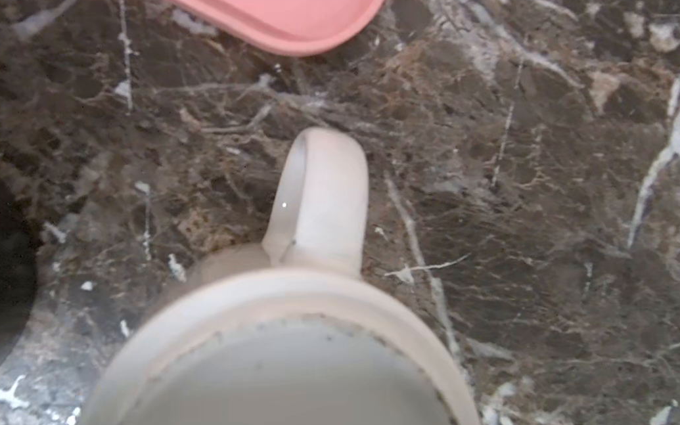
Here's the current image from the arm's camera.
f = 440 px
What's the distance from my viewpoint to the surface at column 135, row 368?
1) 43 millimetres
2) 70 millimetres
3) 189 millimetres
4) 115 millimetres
2
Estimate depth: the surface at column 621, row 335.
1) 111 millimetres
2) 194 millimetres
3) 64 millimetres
2
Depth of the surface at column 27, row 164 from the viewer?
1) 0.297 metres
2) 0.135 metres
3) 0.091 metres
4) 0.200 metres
2
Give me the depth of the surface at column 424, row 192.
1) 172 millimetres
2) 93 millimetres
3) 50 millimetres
1
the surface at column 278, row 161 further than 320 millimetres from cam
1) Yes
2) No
2
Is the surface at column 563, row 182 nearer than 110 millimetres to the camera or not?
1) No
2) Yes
1
